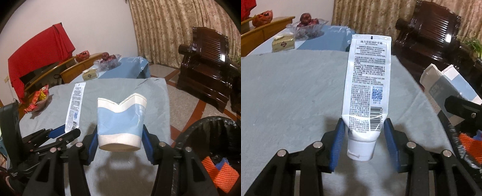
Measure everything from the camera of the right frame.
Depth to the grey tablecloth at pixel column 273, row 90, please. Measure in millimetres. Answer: 291 mm
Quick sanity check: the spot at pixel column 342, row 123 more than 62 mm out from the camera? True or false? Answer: true
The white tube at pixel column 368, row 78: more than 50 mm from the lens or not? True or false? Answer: true
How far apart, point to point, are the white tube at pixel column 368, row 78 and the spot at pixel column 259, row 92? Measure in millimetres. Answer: 344 mm
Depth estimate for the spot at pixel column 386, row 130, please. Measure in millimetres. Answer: 106 mm
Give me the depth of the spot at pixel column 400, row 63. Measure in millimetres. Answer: 1264 mm
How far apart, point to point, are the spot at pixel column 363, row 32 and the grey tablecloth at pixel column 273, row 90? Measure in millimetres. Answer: 2155 mm
